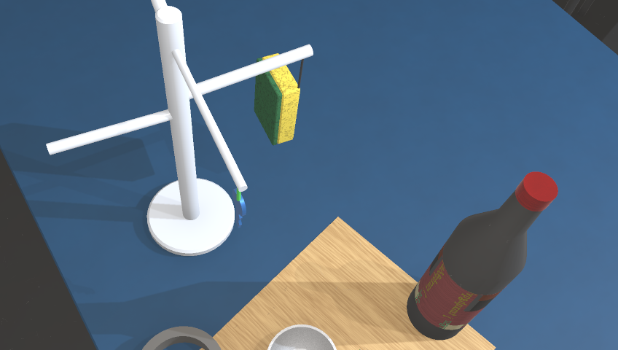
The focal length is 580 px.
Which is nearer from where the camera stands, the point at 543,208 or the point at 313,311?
the point at 543,208

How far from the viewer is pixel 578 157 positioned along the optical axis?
0.909m

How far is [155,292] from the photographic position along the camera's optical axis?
0.711m

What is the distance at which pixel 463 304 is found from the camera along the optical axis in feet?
2.032

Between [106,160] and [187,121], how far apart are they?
10.72 inches

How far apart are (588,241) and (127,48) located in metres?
0.759

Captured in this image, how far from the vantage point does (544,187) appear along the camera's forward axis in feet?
1.604

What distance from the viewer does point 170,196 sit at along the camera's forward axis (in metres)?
0.771

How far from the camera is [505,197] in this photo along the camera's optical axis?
33.48 inches

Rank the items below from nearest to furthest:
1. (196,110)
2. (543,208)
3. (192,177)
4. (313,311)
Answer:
1. (543,208)
2. (192,177)
3. (313,311)
4. (196,110)

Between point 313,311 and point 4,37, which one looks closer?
point 313,311

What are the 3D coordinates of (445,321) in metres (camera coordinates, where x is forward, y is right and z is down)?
(0.665, 0.158, 0.169)

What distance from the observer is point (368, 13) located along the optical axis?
3.406 feet

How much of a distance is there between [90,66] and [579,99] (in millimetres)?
804

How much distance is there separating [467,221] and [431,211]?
0.240 meters

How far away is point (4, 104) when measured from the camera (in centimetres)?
83.9

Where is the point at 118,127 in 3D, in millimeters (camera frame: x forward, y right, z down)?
(561, -186, -46)
